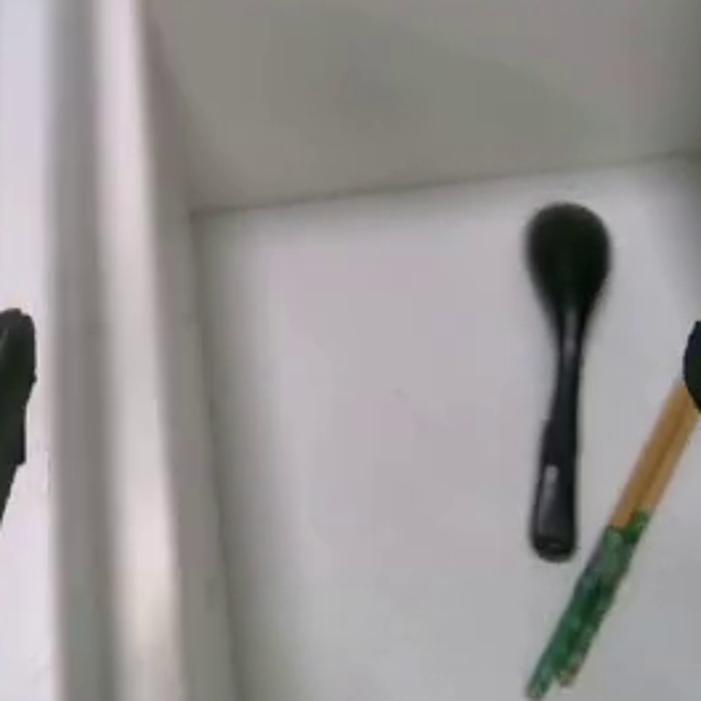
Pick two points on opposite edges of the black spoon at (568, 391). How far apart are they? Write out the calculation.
Physical size ~ 15.6 cm
Opposite edges: (568, 205), (568, 558)
Size in the image = 558 - 205 = 353 px
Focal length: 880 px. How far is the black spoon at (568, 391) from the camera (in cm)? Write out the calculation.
Distance = focal length * physical size / size in the image = 880 * 15.6 / 353 = 38.9 cm
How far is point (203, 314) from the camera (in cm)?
40.0
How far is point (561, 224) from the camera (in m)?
0.390
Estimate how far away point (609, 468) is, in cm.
36.4
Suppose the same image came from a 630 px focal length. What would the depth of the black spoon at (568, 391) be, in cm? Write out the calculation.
Distance = focal length * physical size / size in the image = 630 * 15.6 / 353 = 27.8 cm
